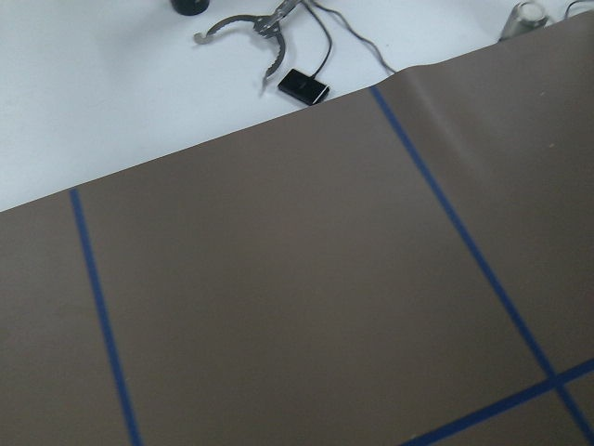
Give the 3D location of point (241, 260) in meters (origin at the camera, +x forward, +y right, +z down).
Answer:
(0.483, -0.062, 0.040)

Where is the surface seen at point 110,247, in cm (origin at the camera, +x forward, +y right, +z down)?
(49.4, -21.3, 2.6)

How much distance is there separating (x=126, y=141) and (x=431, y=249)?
482mm

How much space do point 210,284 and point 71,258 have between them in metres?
0.164

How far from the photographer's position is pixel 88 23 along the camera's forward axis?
76.7cm

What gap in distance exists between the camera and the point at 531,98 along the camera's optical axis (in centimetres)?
54.9

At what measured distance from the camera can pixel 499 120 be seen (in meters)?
0.538

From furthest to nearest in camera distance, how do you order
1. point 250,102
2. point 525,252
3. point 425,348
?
point 250,102
point 525,252
point 425,348

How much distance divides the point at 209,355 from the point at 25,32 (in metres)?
0.699

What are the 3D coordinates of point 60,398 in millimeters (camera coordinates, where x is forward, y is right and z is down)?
(436, -240, 176)

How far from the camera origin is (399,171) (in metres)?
0.517

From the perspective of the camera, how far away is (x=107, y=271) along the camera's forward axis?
0.483m

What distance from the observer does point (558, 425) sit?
1.343 feet

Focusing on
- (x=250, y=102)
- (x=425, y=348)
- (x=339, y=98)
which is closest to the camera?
(x=425, y=348)

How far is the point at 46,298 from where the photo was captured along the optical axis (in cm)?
47.4

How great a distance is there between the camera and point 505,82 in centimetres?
56.0

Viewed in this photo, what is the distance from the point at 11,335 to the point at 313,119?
42.3 cm

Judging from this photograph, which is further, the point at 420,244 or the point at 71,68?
the point at 71,68

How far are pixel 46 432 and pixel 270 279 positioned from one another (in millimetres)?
268

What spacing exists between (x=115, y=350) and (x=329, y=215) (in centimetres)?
27.3

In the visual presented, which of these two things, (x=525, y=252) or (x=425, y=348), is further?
(x=525, y=252)

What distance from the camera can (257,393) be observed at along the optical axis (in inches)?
16.95

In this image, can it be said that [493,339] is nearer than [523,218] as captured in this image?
Yes
